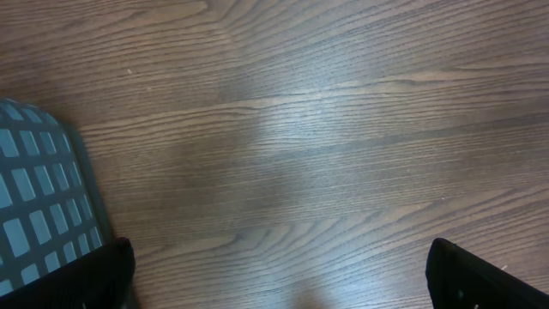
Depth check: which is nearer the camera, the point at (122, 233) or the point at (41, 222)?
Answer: the point at (41, 222)
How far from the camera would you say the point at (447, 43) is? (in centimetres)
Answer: 33.8 centimeters
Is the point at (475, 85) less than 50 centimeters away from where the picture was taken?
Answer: yes
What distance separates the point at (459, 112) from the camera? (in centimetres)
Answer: 34.5 centimeters
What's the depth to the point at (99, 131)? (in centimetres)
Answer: 33.5 centimeters
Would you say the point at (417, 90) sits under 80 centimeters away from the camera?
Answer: yes
